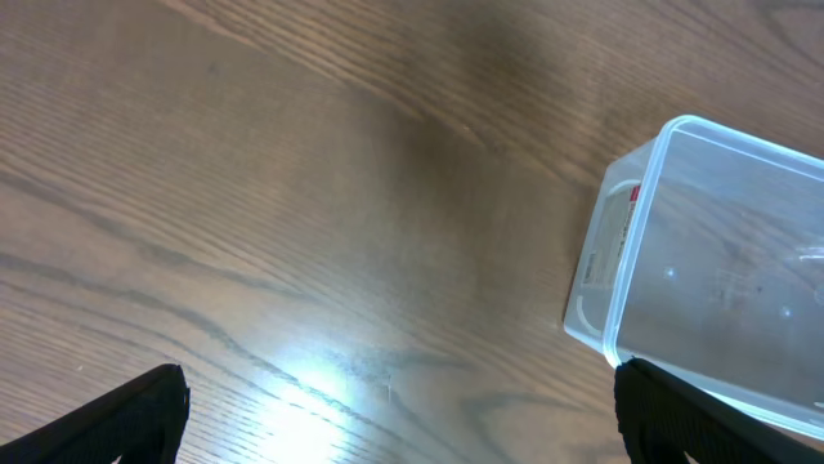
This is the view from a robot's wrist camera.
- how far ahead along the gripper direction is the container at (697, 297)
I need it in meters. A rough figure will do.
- roughly 0.25 m
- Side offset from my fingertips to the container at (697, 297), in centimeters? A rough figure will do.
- right 26 cm
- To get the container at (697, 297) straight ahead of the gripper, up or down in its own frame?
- down
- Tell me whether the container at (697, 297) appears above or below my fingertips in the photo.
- above
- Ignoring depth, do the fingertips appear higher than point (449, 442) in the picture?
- yes
